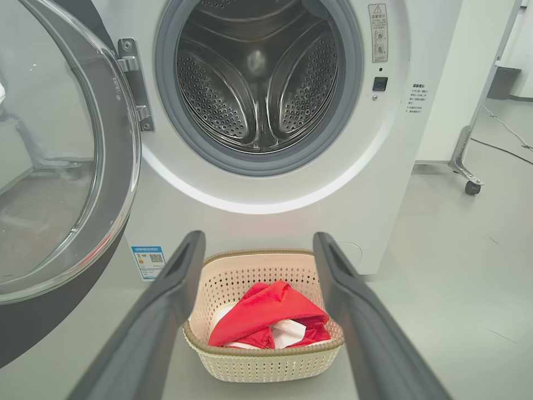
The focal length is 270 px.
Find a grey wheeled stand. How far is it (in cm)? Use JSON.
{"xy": [474, 184], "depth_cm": 104.3}
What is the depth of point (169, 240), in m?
0.565
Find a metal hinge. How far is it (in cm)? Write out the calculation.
Location: (129, 56)
Opposite edges: (124, 38), (143, 130)
Apparent size = sqrt((143 - 124)^2 + (130 - 38)^2) = 94 px
Actual size: about 13.9 cm
Depth = focal length * actual size / apparent size = 270 * 13.9 / 94 = 39.9 cm
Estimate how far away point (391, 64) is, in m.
0.414
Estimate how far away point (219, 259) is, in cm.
54.7
